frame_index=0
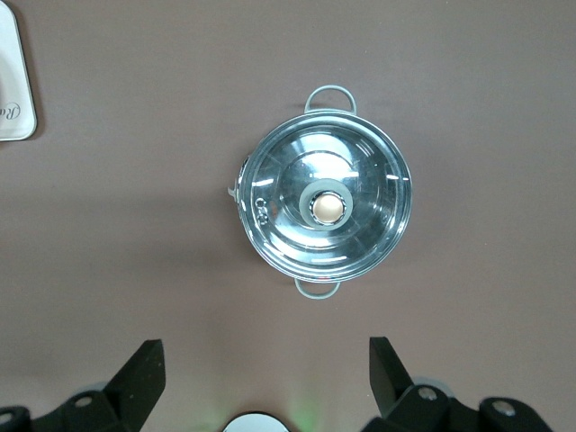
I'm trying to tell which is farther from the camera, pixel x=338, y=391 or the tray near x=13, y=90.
Pixel x=338, y=391
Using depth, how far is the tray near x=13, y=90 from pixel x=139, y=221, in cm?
About 29.7 centimeters
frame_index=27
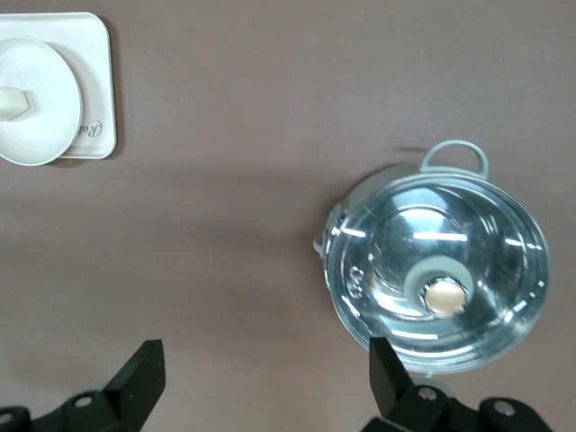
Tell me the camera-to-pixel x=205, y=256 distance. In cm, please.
About 58.3 centimeters
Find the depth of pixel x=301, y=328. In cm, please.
About 58.2 centimeters
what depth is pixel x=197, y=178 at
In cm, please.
About 55.8 centimeters
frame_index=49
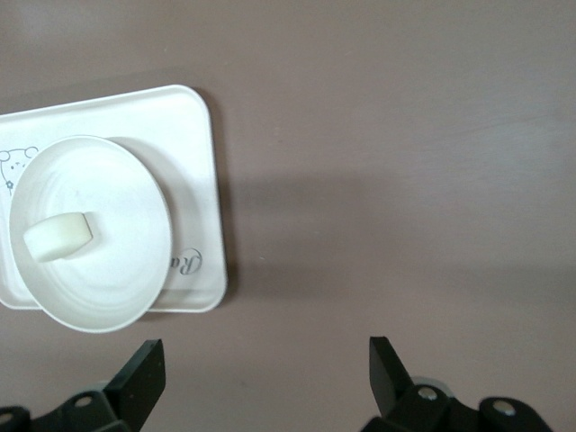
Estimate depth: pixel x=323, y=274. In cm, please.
About 32.4 centimeters
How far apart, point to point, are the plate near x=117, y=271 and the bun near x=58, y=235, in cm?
About 6.8 centimeters
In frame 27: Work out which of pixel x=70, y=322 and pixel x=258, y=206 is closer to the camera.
Pixel x=258, y=206
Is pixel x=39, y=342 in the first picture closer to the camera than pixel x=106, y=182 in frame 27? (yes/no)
No
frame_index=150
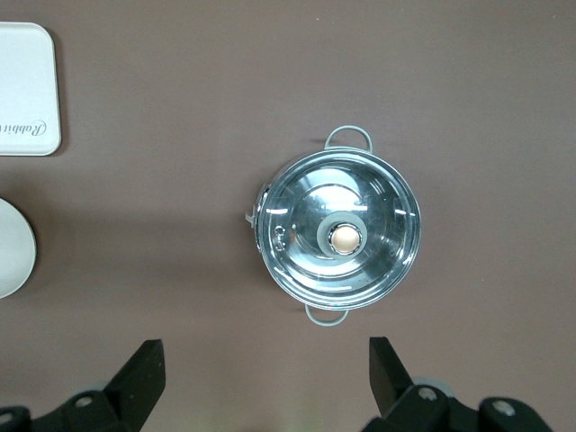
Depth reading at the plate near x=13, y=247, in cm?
About 62.9 centimeters
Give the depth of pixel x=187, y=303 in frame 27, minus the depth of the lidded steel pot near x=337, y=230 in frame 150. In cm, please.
14.5 centimeters
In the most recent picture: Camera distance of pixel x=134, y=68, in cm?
About 60.2 centimeters
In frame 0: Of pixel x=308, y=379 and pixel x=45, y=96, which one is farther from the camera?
Pixel x=308, y=379
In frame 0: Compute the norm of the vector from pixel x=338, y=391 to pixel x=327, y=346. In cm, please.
About 10.2 centimeters
